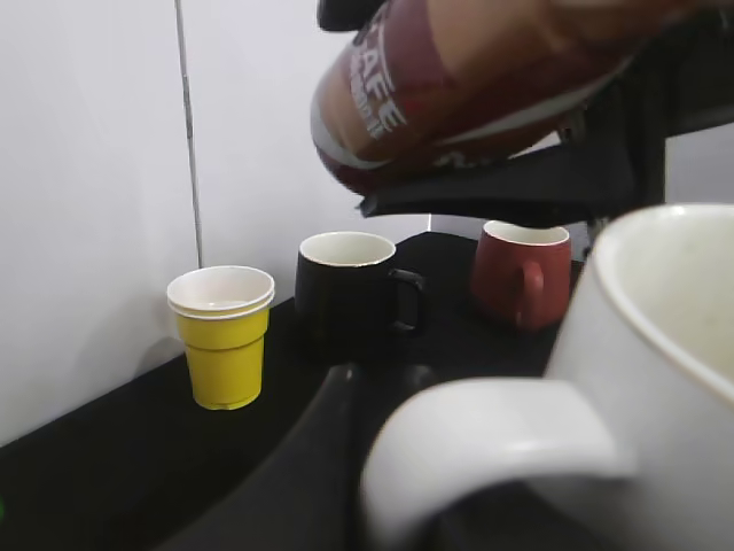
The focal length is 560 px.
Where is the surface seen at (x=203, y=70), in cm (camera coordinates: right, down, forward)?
(-12.3, -14.0, 42.8)

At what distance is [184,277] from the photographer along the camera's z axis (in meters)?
0.407

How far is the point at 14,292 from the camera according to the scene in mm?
346

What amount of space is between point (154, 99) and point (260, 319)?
0.566ft

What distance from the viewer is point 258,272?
1.376 ft

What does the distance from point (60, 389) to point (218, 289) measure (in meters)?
0.122

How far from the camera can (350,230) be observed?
0.636 meters

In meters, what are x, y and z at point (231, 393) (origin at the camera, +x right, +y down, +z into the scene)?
(-0.095, 0.095, 0.394)

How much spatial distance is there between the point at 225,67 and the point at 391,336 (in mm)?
255

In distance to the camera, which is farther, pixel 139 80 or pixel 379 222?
pixel 379 222

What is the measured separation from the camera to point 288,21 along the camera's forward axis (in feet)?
1.600

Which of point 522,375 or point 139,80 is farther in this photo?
point 522,375

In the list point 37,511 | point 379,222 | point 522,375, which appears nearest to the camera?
point 37,511

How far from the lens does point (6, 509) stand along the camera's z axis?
308 mm

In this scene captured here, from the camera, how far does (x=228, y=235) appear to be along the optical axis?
1.585 feet

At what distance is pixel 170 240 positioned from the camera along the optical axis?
1.424ft

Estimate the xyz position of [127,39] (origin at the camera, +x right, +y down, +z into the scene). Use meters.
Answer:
(-0.157, -0.143, 0.375)

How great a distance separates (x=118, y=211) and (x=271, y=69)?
0.181 meters

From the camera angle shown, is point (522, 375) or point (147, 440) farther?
point (522, 375)

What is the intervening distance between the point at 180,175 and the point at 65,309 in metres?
0.125

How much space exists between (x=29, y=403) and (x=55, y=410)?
0.021 metres

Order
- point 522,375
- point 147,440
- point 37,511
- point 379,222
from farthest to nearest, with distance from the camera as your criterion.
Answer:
point 379,222, point 522,375, point 147,440, point 37,511

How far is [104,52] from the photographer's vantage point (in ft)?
1.192
